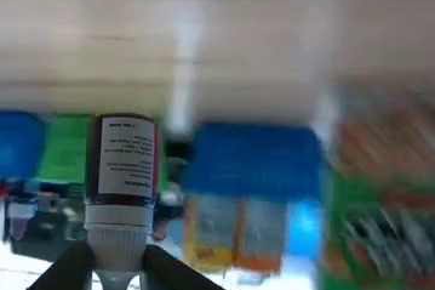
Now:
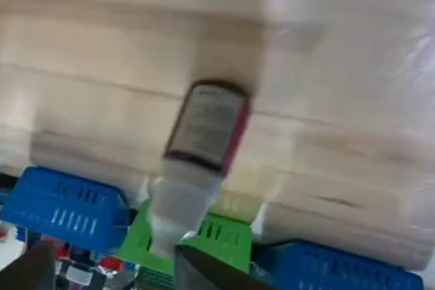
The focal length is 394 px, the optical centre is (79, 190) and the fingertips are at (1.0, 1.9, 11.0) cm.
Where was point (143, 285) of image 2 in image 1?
[74, 201]
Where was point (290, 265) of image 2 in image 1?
[203, 150]
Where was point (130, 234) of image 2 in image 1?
[49, 155]
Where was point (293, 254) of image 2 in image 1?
[206, 139]
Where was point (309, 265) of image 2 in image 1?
[219, 146]
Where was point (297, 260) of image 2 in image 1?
[208, 144]
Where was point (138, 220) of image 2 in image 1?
[55, 139]
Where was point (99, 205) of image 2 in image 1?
[15, 135]
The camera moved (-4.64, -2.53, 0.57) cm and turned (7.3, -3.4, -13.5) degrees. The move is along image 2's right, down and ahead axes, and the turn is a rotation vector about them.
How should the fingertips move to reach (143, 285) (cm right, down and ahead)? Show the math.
In image 1: (74, 201)
Lens distortion: small
Without the rotation = (74, 201) rotated by (-7.3, 3.4, 13.5) degrees = (89, 253)
Shift in x = 89 - 143 = -54 px
Pixels from centre = 89 - 79 = 10 px
Depth = (focal length * move right - pixels from centre * move ahead) / shift = (394 * (-4.64) - 10 * 0.57) / (-54) = (-1828.16 - 5.7) / (-54) = -1833.86 / (-54) = 34.0 cm
Right of the camera = (x - centre x) * depth / focal length = (143 - 79) * 34.0 / 394 = 5.5 cm
Down from the camera = (y - centre y) * depth / focal length = (285 - 190) * 34.0 / 394 = 8.2 cm
Offset = (right, down, depth) - fingertips = (5.5, 8.2, 34.0) - (1.0, 1.9, 11.0) = (4.5, 6.3, 23.0) cm
Would closing now pinch that exact spot? no
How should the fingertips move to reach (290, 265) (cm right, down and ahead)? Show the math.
In image 1: (203, 150)
Lens distortion: small
Without the rotation = (203, 150) rotated by (-7.3, 3.4, 13.5) degrees = (229, 233)
Shift in x = 229 - 290 = -61 px
Pixels from centre = 229 - 79 = 150 px
Depth = (focal length * move right - pixels from centre * move ahead) / shift = (394 * (-4.64) - 150 * 0.57) / (-61) = (-1828.16 - 85.5) / (-61) = -1913.66 / (-61) = 31.4 cm
Right of the camera = (x - centre x) * depth / focal length = (290 - 79) * 31.4 / 394 = 16.8 cm
Down from the camera = (y - centre y) * depth / focal length = (265 - 190) * 31.4 / 394 = 6.0 cm
Offset = (right, down, depth) - fingertips = (16.8, 6.0, 31.4) - (1.0, 1.9, 11.0) = (15.8, 4.1, 20.4) cm
Would closing now pinch that exact spot? no
